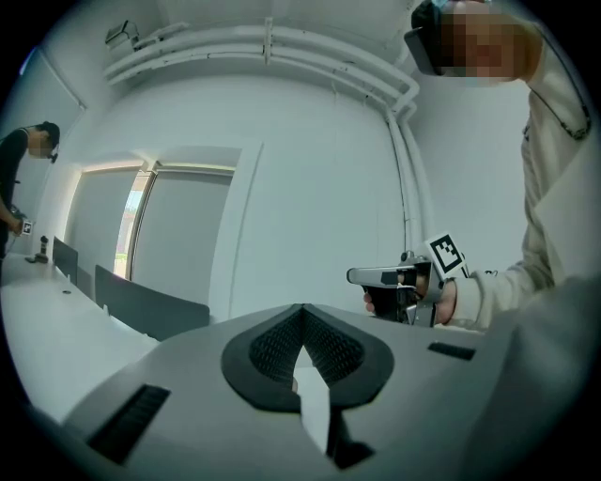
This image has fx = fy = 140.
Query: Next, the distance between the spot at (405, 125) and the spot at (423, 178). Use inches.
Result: approx. 27.4 inches
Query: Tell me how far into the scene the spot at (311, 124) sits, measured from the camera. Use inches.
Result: approx. 32.6 inches
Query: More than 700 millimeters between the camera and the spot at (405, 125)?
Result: yes
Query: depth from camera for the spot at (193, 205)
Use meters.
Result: approx. 0.751 meters
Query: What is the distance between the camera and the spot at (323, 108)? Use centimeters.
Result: approx. 89.9 centimeters
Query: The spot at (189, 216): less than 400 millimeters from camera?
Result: no
